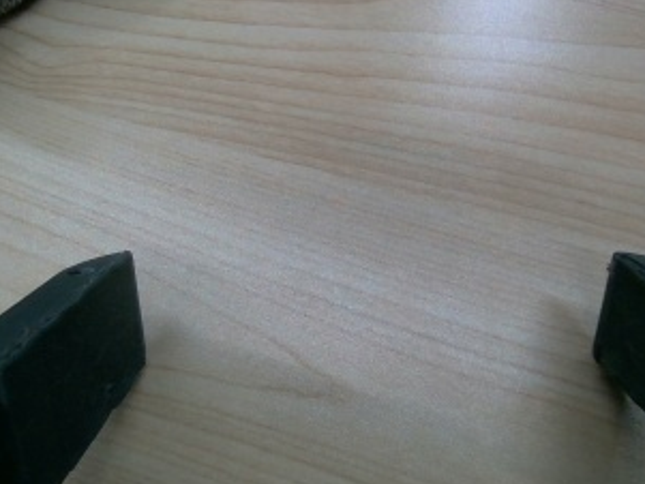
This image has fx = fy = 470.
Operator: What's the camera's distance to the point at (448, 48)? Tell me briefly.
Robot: Maybe 138 mm.
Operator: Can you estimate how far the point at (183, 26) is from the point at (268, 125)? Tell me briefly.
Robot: About 48 mm apart.
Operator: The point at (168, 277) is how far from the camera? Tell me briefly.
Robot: Around 106 mm.
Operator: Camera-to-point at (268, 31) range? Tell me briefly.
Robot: Roughly 142 mm.
